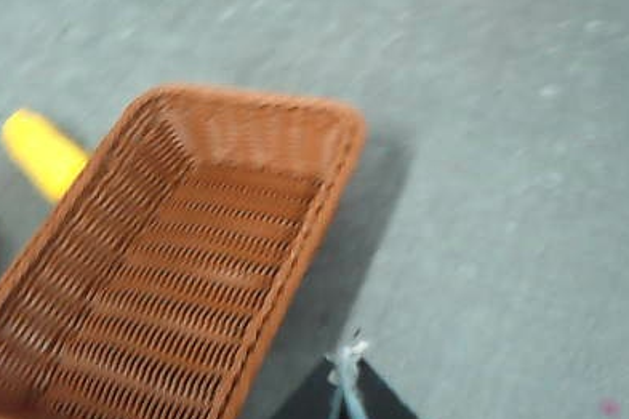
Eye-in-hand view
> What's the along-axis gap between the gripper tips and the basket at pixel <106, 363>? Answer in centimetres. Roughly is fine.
30 cm
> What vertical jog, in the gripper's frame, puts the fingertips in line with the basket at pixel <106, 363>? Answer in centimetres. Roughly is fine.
Down 18 cm
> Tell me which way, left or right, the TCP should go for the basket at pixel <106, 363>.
Left
